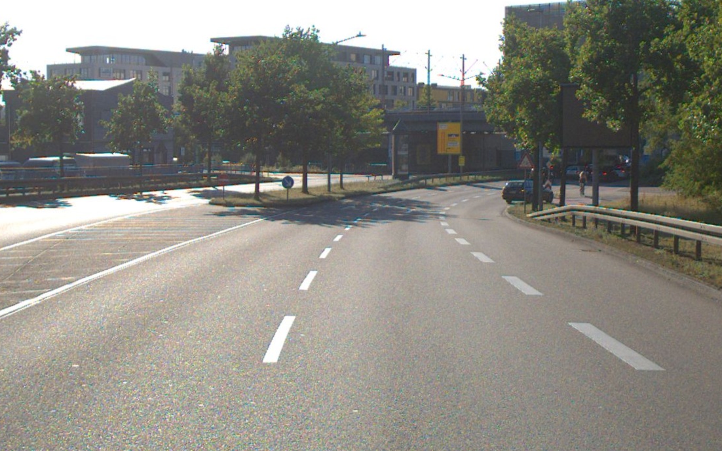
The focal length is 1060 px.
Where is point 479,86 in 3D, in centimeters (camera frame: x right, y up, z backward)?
(594, 660, -5249)

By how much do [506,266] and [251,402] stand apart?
12.7 metres

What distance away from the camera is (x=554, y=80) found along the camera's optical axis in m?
39.1

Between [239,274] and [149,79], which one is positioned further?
[149,79]

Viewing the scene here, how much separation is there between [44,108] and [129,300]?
4318cm

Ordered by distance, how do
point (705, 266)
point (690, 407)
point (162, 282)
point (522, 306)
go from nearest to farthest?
point (690, 407)
point (522, 306)
point (162, 282)
point (705, 266)

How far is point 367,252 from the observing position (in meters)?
22.6

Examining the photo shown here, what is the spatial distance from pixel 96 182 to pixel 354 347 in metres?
49.5

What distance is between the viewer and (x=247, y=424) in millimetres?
6812

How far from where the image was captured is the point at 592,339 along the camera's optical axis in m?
10.6

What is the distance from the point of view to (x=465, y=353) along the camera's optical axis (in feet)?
31.5

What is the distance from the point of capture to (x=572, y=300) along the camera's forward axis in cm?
1437

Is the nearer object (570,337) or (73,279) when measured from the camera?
(570,337)

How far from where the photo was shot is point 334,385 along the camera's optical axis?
8138 millimetres

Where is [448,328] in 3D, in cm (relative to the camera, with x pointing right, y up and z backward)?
(92, -103, -1109)

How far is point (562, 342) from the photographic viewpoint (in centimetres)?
1038

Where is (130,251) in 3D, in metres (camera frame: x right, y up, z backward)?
(-4.59, -0.49, -21.30)

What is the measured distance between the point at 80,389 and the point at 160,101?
6022cm

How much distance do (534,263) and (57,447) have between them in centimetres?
1552

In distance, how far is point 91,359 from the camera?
9.05 m

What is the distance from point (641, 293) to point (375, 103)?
6033 cm

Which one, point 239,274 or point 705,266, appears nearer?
point 239,274

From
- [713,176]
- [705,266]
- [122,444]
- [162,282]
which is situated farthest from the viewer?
[713,176]
